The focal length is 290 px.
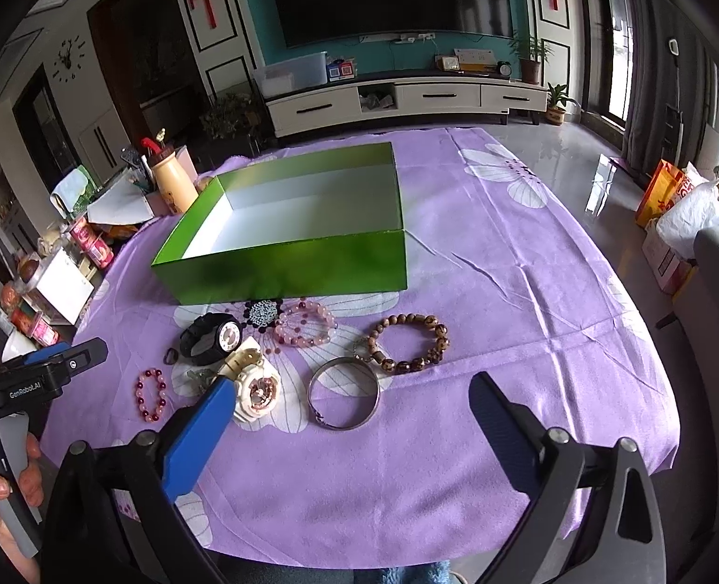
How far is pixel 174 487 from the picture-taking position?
5.5 cm

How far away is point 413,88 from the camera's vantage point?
1543mm

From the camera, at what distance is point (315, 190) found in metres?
0.421

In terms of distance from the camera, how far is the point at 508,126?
5.680 feet

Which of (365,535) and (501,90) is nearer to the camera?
(365,535)

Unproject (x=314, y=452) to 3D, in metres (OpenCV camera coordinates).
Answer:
(-0.034, 0.122, 0.195)

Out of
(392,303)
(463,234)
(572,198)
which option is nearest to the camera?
(392,303)

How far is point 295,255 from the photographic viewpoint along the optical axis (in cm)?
25.0

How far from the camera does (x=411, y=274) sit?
29.6cm

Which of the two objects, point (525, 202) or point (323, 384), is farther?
point (525, 202)

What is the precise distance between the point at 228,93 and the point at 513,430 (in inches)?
91.66

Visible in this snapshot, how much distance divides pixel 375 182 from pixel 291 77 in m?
1.692

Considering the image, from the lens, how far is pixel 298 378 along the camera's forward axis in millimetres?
239

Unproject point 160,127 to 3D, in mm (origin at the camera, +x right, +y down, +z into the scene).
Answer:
(-2248, -1888, 2294)

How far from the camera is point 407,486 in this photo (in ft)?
0.551

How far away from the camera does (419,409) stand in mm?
206

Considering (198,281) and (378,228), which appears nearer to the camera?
(198,281)

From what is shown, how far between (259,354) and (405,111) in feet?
6.457

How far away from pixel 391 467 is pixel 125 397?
304 mm

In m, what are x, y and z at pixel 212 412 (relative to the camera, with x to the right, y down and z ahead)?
(-0.052, 0.043, 0.086)

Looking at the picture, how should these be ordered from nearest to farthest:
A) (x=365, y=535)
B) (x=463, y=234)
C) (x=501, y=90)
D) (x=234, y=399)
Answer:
(x=234, y=399) → (x=365, y=535) → (x=463, y=234) → (x=501, y=90)

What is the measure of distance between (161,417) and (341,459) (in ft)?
0.633

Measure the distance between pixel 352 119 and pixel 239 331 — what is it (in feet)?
6.170
